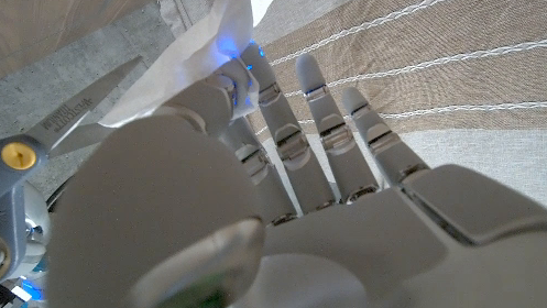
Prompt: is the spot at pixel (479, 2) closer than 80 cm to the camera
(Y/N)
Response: Y

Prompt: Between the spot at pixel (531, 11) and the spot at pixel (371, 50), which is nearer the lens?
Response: Of the spot at pixel (371, 50) and the spot at pixel (531, 11), the shallower in depth is the spot at pixel (531, 11).

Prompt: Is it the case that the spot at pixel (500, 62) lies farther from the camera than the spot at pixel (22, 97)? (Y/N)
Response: N

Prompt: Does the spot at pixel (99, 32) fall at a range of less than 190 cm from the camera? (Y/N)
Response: Y

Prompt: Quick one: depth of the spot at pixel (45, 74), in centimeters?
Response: The distance from the camera to the spot at pixel (45, 74) is 74.1 cm.

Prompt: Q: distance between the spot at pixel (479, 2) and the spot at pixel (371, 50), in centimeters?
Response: The real-world distance between the spot at pixel (479, 2) and the spot at pixel (371, 50) is approximately 19.6 cm.

